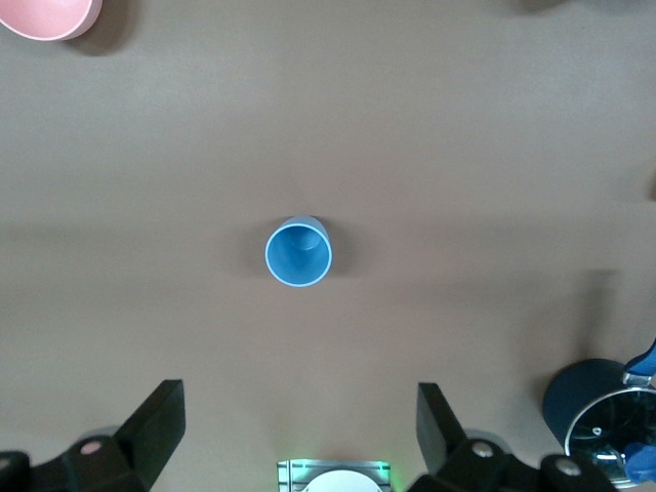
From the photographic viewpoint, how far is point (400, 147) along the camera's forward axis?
533 mm

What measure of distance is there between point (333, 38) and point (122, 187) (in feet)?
1.16

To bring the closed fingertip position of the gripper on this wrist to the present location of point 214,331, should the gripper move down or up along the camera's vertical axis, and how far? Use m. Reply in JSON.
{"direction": "down", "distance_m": 0.072}

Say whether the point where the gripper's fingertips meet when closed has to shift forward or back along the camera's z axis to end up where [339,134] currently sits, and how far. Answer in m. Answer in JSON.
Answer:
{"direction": "forward", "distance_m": 0.367}

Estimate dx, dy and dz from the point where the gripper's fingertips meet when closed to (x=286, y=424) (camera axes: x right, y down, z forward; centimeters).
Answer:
(-6.4, 24.0, 50.4)

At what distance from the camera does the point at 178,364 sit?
2.095 ft

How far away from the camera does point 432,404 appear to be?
0.423 ft

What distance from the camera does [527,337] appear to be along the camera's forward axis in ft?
2.00

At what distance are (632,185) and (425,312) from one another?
1.095 feet

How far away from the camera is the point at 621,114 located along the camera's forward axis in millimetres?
515

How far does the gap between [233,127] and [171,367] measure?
0.39 meters

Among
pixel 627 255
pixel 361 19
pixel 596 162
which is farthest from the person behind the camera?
pixel 627 255

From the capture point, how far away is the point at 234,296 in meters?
0.60

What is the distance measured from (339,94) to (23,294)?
1.859ft

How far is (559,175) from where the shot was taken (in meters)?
0.54

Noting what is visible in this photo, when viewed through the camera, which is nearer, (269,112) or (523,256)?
(269,112)

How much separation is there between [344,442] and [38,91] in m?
0.70

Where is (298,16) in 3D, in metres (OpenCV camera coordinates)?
(-0.040, -0.288, 0.491)

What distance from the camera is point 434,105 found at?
51.7cm

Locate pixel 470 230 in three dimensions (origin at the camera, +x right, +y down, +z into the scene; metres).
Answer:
(0.200, -0.025, 0.564)

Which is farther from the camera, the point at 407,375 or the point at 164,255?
the point at 407,375

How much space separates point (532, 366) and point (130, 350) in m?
0.64

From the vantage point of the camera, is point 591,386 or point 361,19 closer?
point 361,19

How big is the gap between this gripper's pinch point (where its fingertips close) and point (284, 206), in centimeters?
41.8

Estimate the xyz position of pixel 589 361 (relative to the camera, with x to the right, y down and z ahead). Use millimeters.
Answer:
(405, 178, 614)

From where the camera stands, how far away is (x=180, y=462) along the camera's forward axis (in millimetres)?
697

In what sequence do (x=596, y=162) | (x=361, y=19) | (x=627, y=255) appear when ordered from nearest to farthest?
(x=361, y=19) → (x=596, y=162) → (x=627, y=255)
